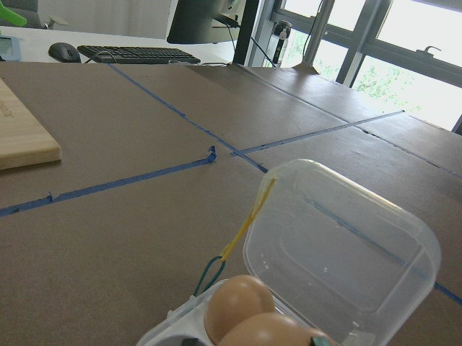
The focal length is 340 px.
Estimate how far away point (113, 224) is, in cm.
31.2
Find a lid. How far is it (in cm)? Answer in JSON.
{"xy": [345, 257], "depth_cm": 20.8}
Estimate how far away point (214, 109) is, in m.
0.650
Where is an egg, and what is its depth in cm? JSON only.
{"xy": [242, 297], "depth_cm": 19.8}
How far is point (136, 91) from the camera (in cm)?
62.9
